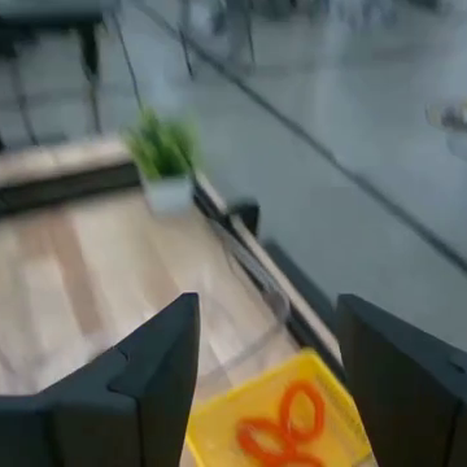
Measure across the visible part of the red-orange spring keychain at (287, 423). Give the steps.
Actual size ~ 8.4 cm
Edges: (239, 423), (323, 423)
Apparent size = 323 - 239 = 84 px
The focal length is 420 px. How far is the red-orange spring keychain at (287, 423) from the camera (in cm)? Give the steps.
Distance from the camera = focal length * actual size / apparent size = 420 * 8.4 / 84 = 42.0 cm
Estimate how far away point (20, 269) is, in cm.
55.5
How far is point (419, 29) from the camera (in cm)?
476.1
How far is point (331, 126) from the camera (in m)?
2.898
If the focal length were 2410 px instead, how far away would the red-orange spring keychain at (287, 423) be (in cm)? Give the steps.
Distance from the camera = focal length * actual size / apparent size = 2410 * 8.4 / 84 = 241.0 cm
